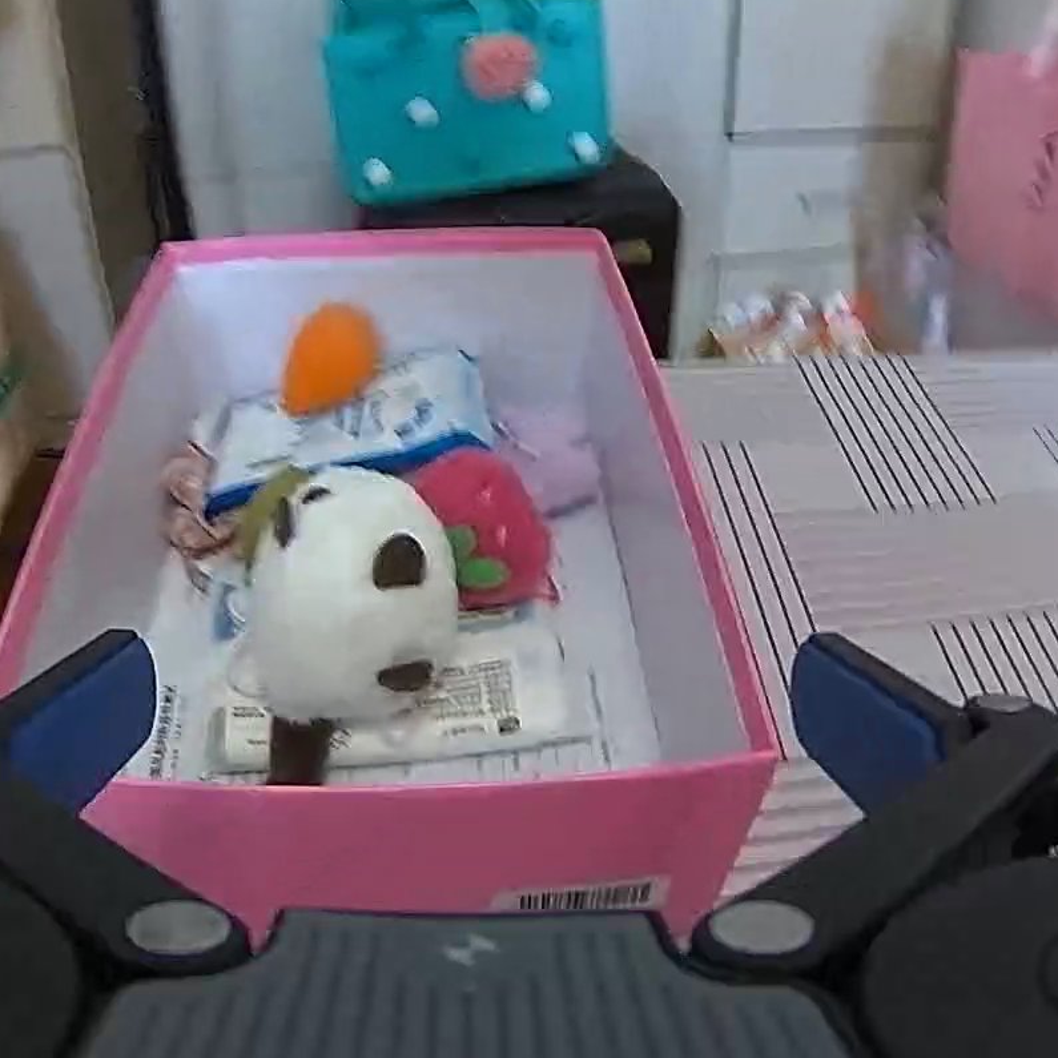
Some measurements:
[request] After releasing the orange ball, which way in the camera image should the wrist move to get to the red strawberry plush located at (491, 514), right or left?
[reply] Right
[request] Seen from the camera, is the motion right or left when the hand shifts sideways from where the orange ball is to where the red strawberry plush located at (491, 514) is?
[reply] Right
